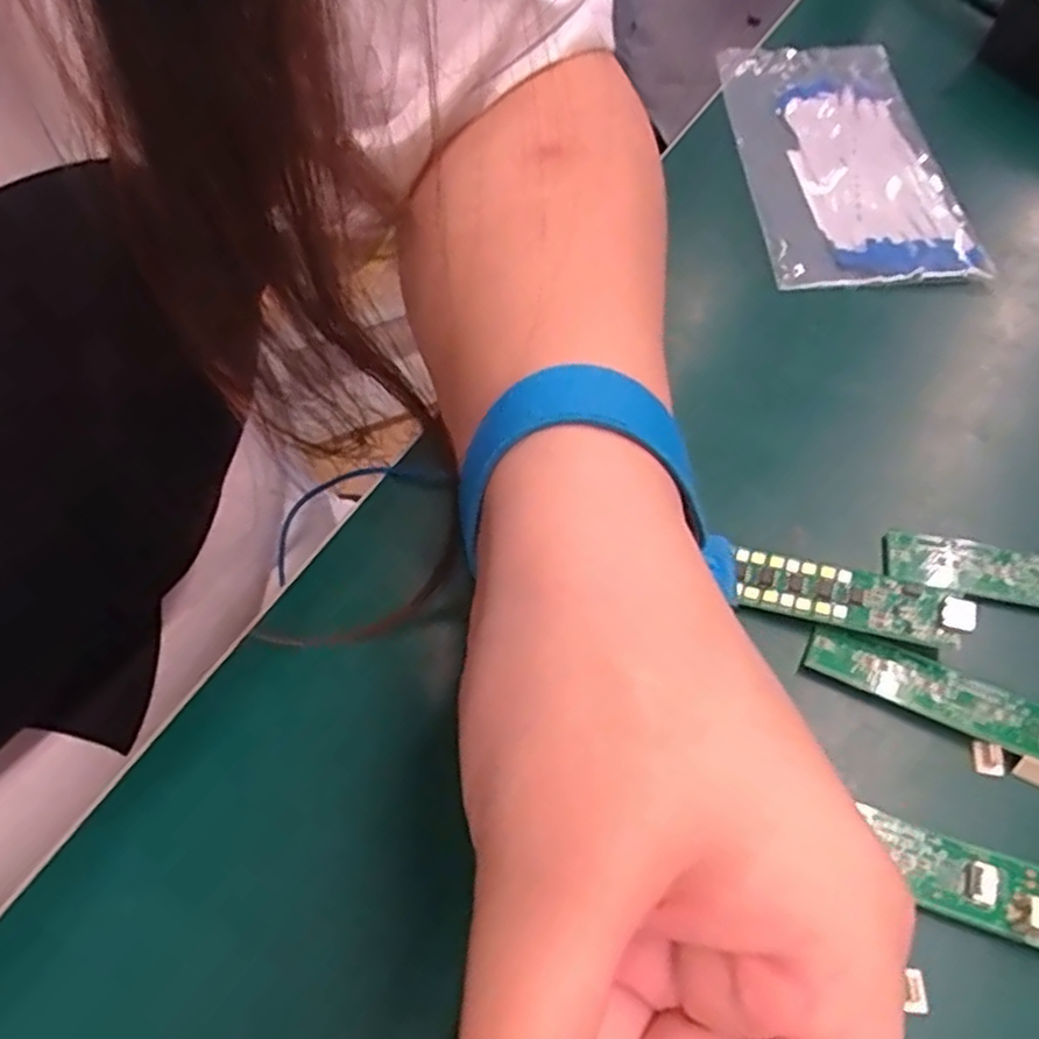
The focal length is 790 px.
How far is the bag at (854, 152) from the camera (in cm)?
33.7
